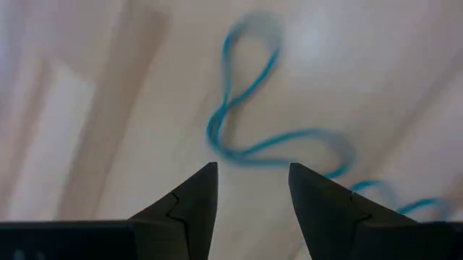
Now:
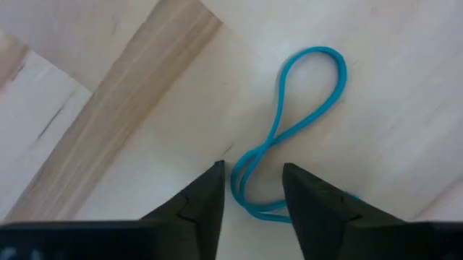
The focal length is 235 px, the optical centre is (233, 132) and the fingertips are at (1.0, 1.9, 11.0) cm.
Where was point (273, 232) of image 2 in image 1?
[255, 176]
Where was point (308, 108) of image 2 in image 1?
[251, 75]
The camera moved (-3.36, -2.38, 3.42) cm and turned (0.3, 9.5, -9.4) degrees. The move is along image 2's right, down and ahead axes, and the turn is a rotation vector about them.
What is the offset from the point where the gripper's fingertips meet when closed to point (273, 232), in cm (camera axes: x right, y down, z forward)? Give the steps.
Match in image 1: (255, 176)
Lens distortion: small
Corrected for the turn = (255, 176) rotated by (-0.3, -9.5, 9.4) degrees = (209, 177)
Parallax in x = 209 - 273 = -64 px
Pixels from centre = 209 - 233 = -24 px
Depth = (focal length · move right - pixels from centre · move ahead) / parallax = (235 · (-3.36) - (-24) · 3.42) / (-64) = (-789.6 - (-82.08)) / (-64) = -707.52 / (-64) = 11.1 cm
Right of the camera = (x - centre x) · depth / focal length = (273 - 233) · 11.1 / 235 = 1.9 cm
Down from the camera = (y - centre y) · depth / focal length = (232 - 132) · 11.1 / 235 = 4.7 cm
Offset = (right, down, depth) - fingertips = (1.9, 4.7, 11.1) - (1.0, 1.9, 11.0) = (0.9, 2.8, 0.1) cm
Between the fingers? no
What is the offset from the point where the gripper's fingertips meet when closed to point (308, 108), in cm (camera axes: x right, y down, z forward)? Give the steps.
Match in image 1: (251, 75)
Lens distortion: small
Corrected for the turn = (251, 75) rotated by (-0.3, -9.5, 9.4) degrees = (221, 77)
Parallax in x = 221 - 308 = -87 px
Pixels from centre = 221 - 233 = -12 px
Depth = (focal length · move right - pixels from centre · move ahead) / parallax = (235 · (-3.36) - (-12) · 3.42) / (-87) = (-789.6 - (-41.04)) / (-87) = -748.56 / (-87) = 8.6 cm
Right of the camera = (x - centre x) · depth / focal length = (308 - 233) · 8.6 / 235 = 2.7 cm
Down from the camera = (y - centre y) · depth / focal length = (108 - 132) · 8.6 / 235 = -0.9 cm
Offset = (right, down, depth) - fingertips = (2.7, -0.9, 8.6) - (1.0, 1.9, 11.0) = (1.7, -2.8, -2.4) cm
Between the fingers? no
